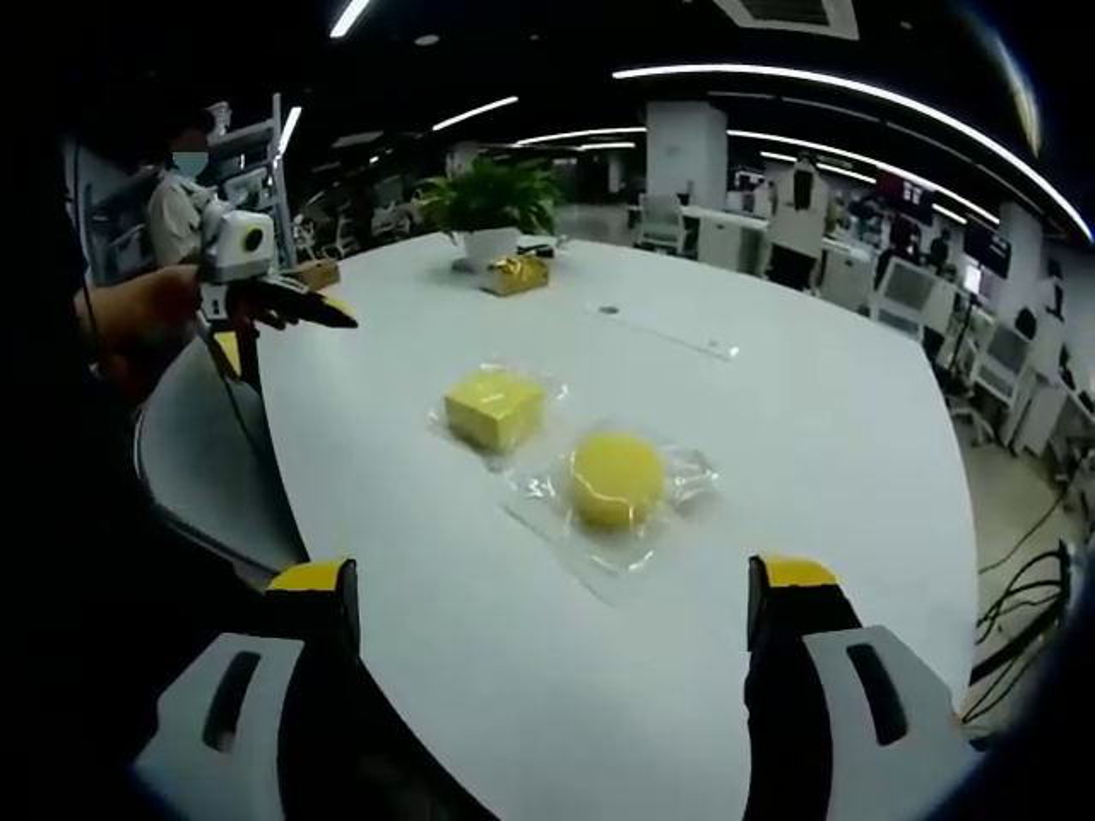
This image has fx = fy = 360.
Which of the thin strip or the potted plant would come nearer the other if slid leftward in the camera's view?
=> the thin strip
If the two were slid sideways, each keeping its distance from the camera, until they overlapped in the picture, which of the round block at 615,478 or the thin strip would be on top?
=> the round block
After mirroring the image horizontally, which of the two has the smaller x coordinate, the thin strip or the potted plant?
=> the thin strip
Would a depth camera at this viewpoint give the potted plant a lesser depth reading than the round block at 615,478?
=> no
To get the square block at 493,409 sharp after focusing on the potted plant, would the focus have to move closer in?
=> yes
